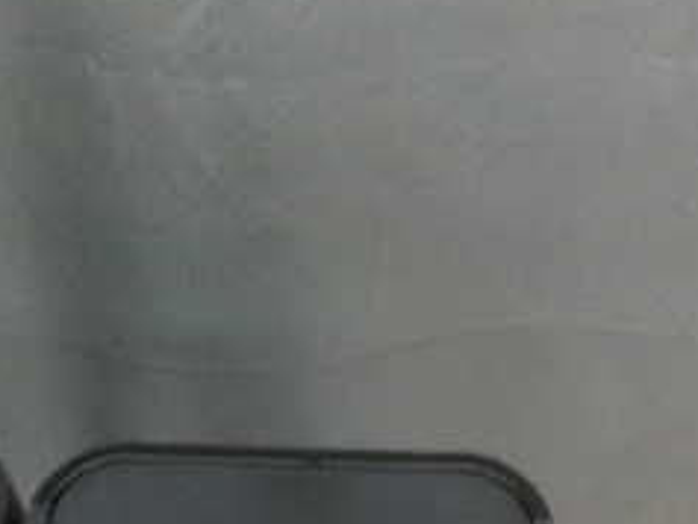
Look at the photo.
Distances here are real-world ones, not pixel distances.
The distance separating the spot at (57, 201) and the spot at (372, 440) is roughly 180 millimetres.
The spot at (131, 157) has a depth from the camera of 322 millimetres.
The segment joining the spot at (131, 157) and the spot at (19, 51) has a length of 50 millimetres.
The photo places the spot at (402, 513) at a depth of 204 millimetres.
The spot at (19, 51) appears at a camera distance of 306 millimetres.
